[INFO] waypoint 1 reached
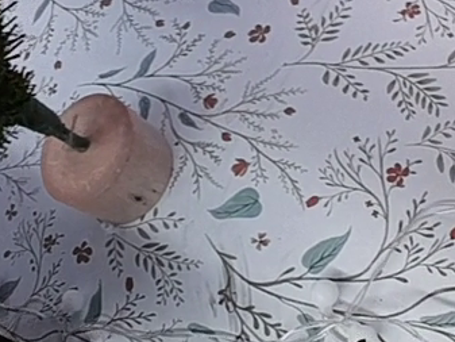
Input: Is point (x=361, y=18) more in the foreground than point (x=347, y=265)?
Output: No.
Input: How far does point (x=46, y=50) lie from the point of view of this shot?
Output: It's roughly 16.3 inches from the lens.
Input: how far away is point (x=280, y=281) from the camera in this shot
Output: Approximately 10.0 inches.
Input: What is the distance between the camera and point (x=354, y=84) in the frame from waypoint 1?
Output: It's 10.8 inches away.
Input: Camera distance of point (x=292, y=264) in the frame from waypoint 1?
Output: Point (x=292, y=264) in the frame from waypoint 1 sits about 10.0 inches away.
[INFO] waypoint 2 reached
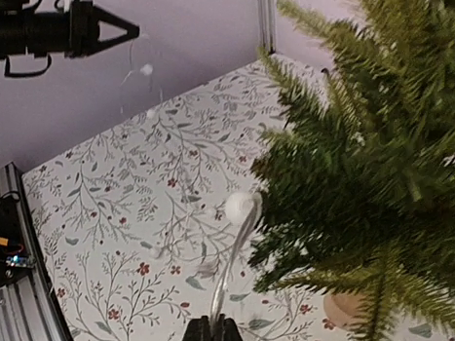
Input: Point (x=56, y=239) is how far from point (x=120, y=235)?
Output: Close to 4.5 inches.
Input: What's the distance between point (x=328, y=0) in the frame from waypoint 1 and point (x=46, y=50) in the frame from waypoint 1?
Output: It comes to 10.7 inches.
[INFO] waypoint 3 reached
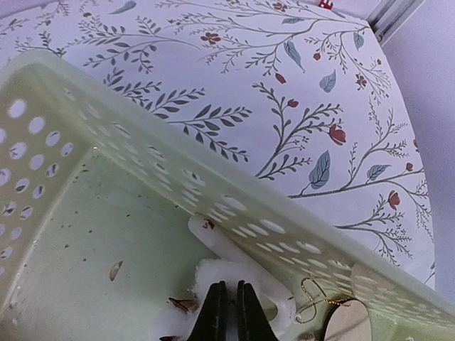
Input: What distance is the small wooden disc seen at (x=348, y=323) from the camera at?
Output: Approximately 5.1 inches.
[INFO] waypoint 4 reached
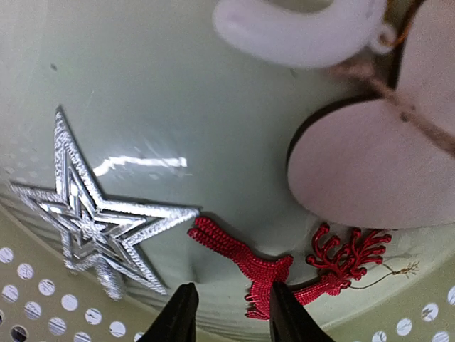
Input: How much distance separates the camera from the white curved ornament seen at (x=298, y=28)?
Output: 1.9 inches or so.
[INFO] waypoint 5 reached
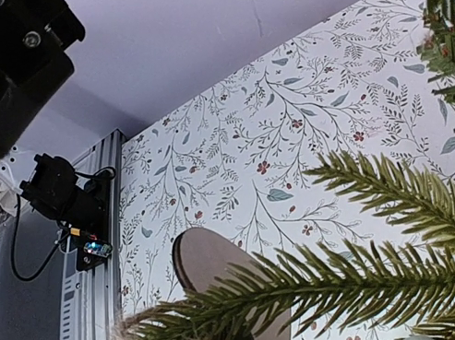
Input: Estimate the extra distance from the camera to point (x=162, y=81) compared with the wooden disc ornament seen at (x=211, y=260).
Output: My estimate is 19.3 inches.
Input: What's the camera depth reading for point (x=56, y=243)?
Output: About 20.9 inches.
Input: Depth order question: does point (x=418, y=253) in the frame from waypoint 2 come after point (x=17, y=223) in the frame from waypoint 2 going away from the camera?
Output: No.
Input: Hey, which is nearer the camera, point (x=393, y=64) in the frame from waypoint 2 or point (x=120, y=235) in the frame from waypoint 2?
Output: Point (x=393, y=64) in the frame from waypoint 2 is closest.
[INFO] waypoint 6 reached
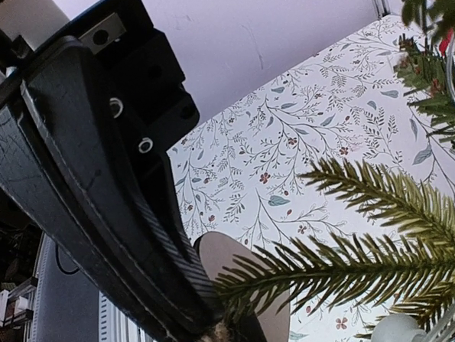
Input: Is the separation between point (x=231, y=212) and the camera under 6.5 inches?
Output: No.
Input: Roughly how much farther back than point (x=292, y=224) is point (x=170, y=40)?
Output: That's about 6.7 inches.
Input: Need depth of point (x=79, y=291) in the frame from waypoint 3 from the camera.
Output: Somewhere near 4.5 inches.
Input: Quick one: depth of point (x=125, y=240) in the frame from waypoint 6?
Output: Roughly 1.8 inches.
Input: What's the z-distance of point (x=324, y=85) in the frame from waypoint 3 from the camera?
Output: Estimated at 7.3 inches.
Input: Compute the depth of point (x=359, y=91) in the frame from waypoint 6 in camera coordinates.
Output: Somewhere near 15.3 inches.
